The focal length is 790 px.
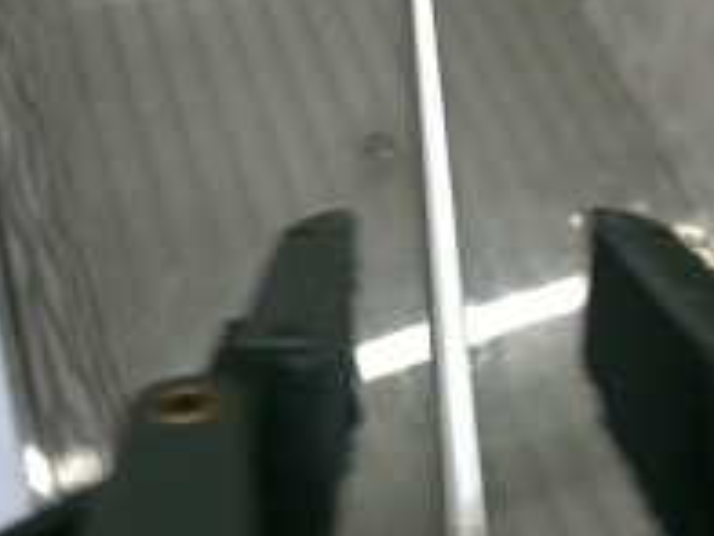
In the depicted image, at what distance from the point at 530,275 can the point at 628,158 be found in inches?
1.78

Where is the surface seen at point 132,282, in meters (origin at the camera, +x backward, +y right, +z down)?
(-0.189, -0.052, 0.003)

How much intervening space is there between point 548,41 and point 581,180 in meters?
0.04

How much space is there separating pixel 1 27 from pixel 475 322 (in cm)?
12.2

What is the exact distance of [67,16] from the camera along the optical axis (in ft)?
0.71

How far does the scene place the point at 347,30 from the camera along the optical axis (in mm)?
219

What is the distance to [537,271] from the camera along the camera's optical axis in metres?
0.20

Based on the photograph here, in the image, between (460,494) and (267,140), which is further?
(267,140)

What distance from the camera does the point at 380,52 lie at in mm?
217

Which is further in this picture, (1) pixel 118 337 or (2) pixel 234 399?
(1) pixel 118 337

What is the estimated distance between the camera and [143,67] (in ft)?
0.69

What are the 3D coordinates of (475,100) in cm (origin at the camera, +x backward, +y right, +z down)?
(-21.2, 3.2, -4.6)

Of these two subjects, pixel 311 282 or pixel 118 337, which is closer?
pixel 311 282

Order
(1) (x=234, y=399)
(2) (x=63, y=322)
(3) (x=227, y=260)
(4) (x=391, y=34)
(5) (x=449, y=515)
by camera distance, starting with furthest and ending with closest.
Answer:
(4) (x=391, y=34)
(3) (x=227, y=260)
(5) (x=449, y=515)
(2) (x=63, y=322)
(1) (x=234, y=399)

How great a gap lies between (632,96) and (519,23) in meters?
0.04

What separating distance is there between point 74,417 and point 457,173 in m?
0.11

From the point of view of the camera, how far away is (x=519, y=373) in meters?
0.18

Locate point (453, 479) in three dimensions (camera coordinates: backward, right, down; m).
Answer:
(-0.174, 0.021, 0.046)

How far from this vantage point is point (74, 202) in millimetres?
192

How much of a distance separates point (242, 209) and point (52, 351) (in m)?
0.08

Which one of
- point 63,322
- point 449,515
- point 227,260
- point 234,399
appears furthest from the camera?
point 227,260

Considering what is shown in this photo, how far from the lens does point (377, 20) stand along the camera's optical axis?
0.22 metres

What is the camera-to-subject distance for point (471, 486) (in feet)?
0.57
